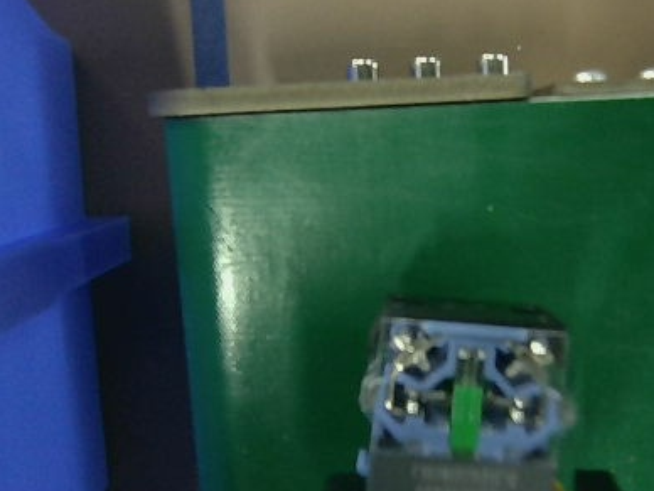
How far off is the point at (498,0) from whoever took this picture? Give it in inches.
8.8
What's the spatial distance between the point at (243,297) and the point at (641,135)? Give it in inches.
3.6
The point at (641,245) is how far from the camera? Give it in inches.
6.5
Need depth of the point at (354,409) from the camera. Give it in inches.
6.9
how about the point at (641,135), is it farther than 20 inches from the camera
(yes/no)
No
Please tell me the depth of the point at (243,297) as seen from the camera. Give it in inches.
6.8
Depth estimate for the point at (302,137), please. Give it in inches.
6.5
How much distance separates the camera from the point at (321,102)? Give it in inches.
6.4
